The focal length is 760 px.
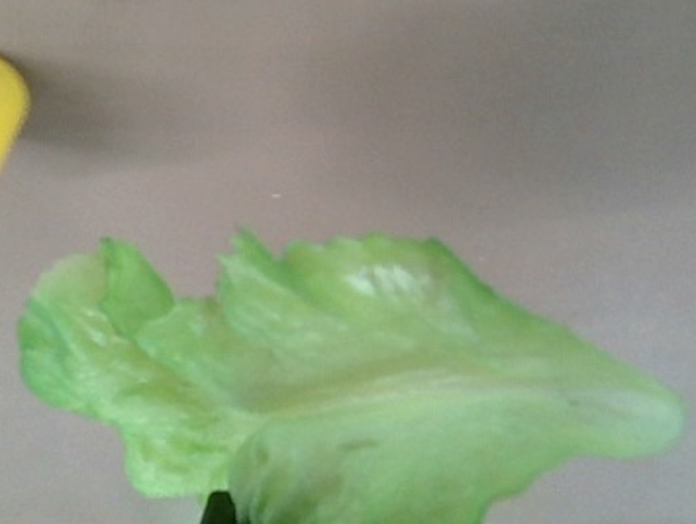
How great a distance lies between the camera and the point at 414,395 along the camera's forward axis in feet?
0.455

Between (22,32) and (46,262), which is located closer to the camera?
(22,32)

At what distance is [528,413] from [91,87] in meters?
0.285

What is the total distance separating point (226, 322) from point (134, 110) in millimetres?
257

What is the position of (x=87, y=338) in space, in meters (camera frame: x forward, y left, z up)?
(0.126, 0.044, -0.013)

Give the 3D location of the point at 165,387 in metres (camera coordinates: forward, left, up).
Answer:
(0.128, 0.031, -0.022)

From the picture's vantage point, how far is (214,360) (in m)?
0.131

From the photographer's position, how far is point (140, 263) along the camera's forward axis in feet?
0.449

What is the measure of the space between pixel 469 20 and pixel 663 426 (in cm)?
24.5

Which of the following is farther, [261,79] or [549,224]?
[549,224]

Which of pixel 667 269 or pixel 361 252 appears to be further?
pixel 667 269

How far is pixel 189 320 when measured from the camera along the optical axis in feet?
0.428

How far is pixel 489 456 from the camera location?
140mm

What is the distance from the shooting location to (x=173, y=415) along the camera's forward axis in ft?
0.424

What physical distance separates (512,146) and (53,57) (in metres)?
0.230

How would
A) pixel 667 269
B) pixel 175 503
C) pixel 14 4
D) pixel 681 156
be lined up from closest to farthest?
pixel 14 4
pixel 681 156
pixel 667 269
pixel 175 503

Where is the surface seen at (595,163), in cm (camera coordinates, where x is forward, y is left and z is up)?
(41.0, -13.1, 5.2)

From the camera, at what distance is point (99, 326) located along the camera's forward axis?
0.415 feet

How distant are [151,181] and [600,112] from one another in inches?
9.13

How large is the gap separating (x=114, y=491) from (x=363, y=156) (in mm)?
352

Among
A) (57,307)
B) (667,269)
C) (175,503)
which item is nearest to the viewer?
(57,307)

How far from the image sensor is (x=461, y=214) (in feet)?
1.395

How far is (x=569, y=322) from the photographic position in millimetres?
491
